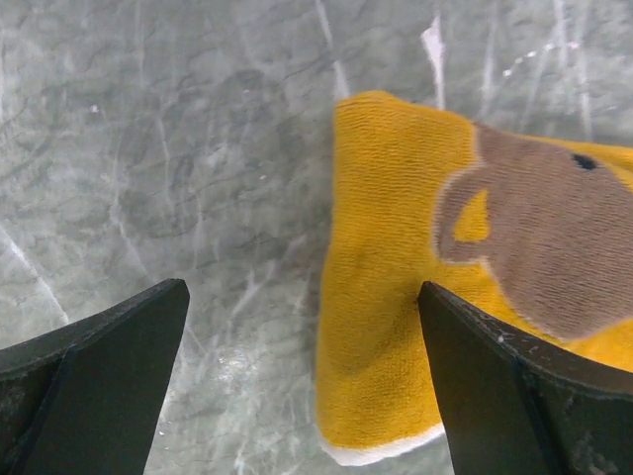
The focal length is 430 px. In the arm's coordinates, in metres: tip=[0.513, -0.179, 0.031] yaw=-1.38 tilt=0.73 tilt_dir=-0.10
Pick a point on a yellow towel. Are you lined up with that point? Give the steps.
Yellow towel: pixel (575, 235)
Where the gripper would land if it went straight down: (290, 273)
Gap right in the image ~ 0.102 m
Gap up in the image ~ 0.018 m
Image right, in the arm's axes = (cos(yaw), sin(yaw)) = (cos(-1.38), sin(-1.38)) = (0.190, -0.982)
Image up, in the arm's axes = (-sin(yaw), cos(yaw)) = (0.982, 0.190)
Move = gap right * image right + gap up * image up = 0.102 * (0.190, -0.982) + 0.018 * (0.982, 0.190) = (0.037, -0.097) m
Target = tip + move = (0.513, -0.179) + (0.037, -0.097) = (0.550, -0.276) m
Length of the move = sqrt(0.037**2 + (-0.097)**2) = 0.104 m
Lined up (within 0.02 m)? 0.104 >= 0.02, so no
